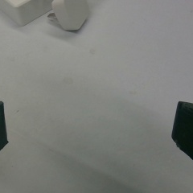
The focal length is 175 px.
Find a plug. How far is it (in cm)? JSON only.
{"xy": [71, 13], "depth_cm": 17.4}
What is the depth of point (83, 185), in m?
0.121
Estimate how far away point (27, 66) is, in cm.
17.1
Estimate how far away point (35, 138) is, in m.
0.137
